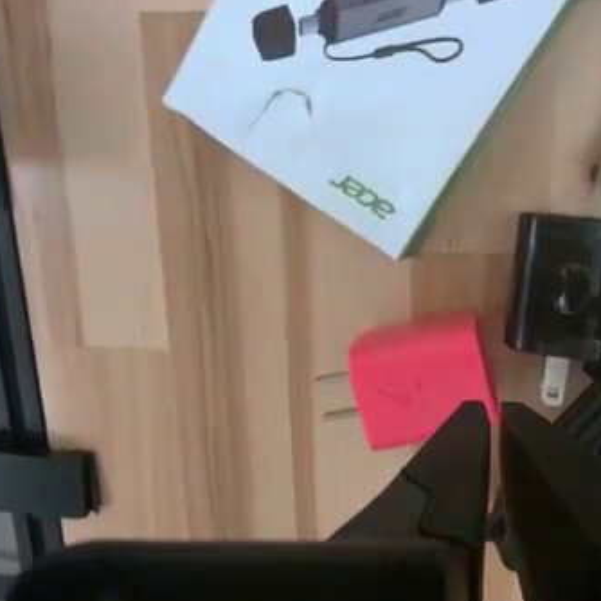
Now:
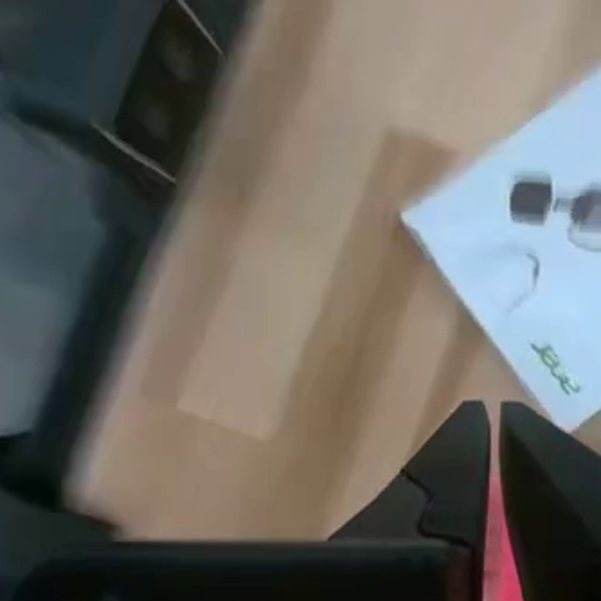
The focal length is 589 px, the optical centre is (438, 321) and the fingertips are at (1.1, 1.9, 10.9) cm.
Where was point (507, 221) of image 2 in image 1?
[261, 63]
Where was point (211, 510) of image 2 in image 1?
[152, 420]
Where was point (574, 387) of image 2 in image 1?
[388, 209]
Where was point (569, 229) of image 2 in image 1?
[324, 46]
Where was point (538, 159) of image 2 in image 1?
out of view
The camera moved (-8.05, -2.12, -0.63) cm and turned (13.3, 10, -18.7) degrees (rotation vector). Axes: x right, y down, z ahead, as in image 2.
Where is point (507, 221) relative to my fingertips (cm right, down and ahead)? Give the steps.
Match in image 1: (261, 63)
Lens distortion: small
With the camera's turn undone = (261, 63) rotated by (-13.3, -10, 18.7) degrees = (234, 145)
Parallax in x = 234 − 507 = -273 px
Pixels from centre = 234 − 438 = -204 px
Depth = (focal length × move right − pixels from centre × move ahead) ÷ parallax = (589 × (-8.05) − (-204) × (-0.63)) ÷ (-273) = (-4741.45 − 128.52) ÷ (-273) = -4869.97 ÷ (-273) = 17.8 cm
Right of the camera = (x − centre x) × depth ÷ focal length = (507 − 438) × 17.8 ÷ 589 = 2.1 cm
Down from the camera = (y − centre y) × depth ÷ focal length = (221 − 321) × 17.8 ÷ 589 = -3.0 cm
Offset = (right, down, depth) − fingertips = (2.1, -3.0, 17.8) − (1.1, 1.9, 10.9) = (1.0, -4.9, 6.9) cm
Would the fingertips close on that exact spot? no
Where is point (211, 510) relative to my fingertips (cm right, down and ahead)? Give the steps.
Match in image 1: (152, 420)
Lens distortion: small
With the camera's turn undone = (152, 420) rotated by (-13.3, -10, 18.7) degrees = (-52, 451)
Parallax in x = -52 − 211 = -263 px
Pixels from centre = -52 − 438 = -490 px
Depth = (focal length × move right − pixels from centre × move ahead) ÷ parallax = (589 × (-8.05) − (-490) × (-0.63)) ÷ (-263) = (-4741.45 − 308.7) ÷ (-263) = -5050.15 ÷ (-263) = 19.2 cm
Right of the camera = (x − centre x) × depth ÷ focal length = (211 − 438) × 19.2 ÷ 589 = -7.4 cm
Down from the camera = (y − centre y) × depth ÷ focal length = (510 − 321) × 19.2 ÷ 589 = 6.2 cm
Offset = (right, down, depth) − fingertips = (-7.4, 6.2, 19.2) − (1.1, 1.9, 10.9) = (-8.5, 4.3, 8.3) cm
Would the fingertips close on that exact spot? no
